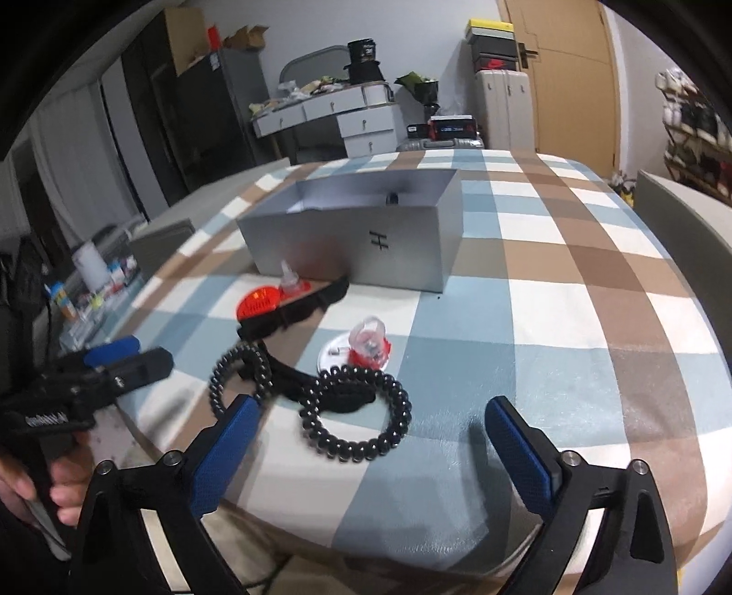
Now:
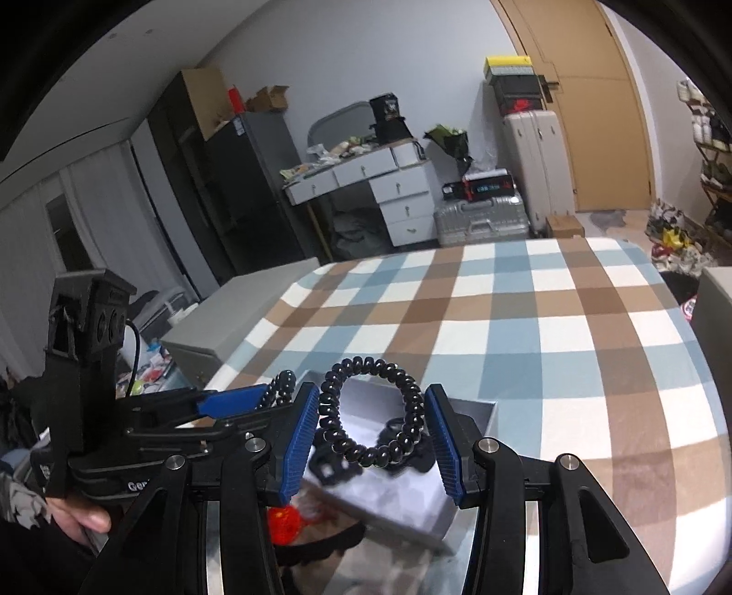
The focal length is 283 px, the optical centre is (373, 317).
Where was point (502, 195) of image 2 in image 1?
[464, 137]
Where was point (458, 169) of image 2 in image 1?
[425, 114]
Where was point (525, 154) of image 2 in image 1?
[492, 106]
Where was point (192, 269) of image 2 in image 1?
[149, 206]
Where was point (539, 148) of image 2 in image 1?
[506, 103]
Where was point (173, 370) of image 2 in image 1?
[135, 277]
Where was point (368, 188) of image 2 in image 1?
[334, 123]
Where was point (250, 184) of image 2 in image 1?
[218, 117]
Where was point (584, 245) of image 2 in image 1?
[535, 156]
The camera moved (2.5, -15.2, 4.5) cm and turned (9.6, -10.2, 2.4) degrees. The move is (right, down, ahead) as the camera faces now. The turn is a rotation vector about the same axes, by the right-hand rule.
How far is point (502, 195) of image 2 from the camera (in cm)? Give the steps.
Match in image 1: (464, 137)
Lens distortion: too large to triangulate
Estimated depth ≈ 116.3 cm
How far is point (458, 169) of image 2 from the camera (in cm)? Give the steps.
Match in image 1: (425, 114)
Lens distortion: too large to triangulate
Estimated depth ≈ 163.5 cm
